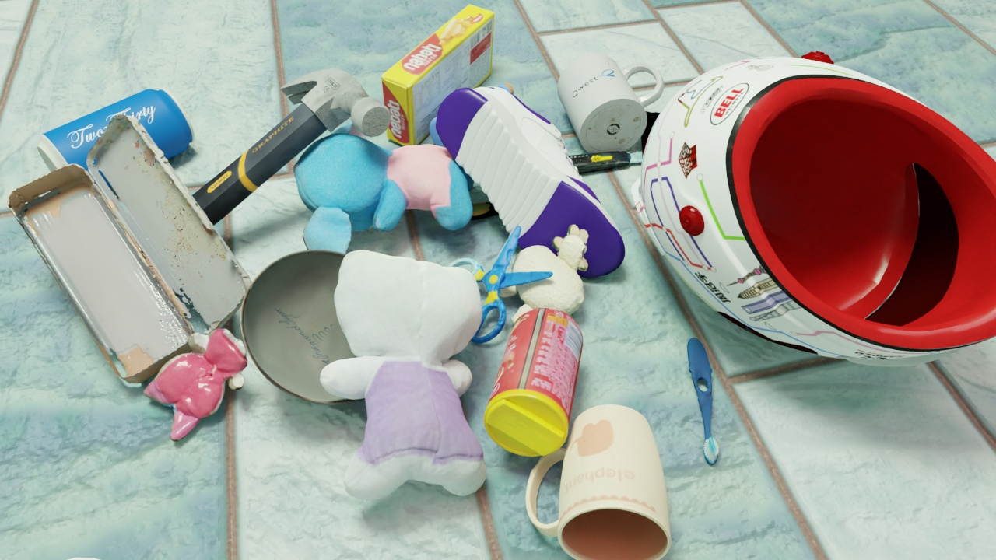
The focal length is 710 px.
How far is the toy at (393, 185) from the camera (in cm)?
75.1
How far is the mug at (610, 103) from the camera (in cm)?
86.9
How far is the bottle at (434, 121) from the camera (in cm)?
88.6
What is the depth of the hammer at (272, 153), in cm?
71.5
